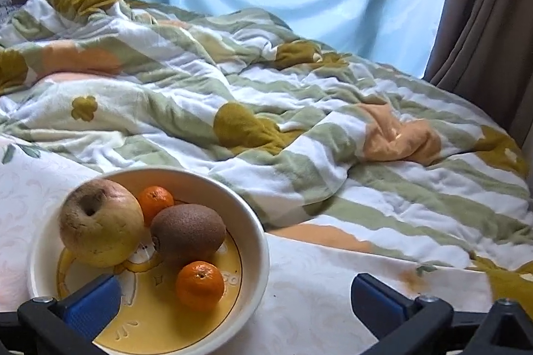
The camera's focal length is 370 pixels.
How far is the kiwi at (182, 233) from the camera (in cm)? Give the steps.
True span ≈ 6.0 cm
Edges: (152, 239), (224, 226)
Span in the image = √((224 - 152)² + (239 - 226)²) = 73 px
Distance = focal length · true span / span in the image = 370 · 6.0 / 73 = 30.4 cm
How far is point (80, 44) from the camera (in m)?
0.840
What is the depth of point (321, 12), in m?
1.259
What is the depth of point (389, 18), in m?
1.178
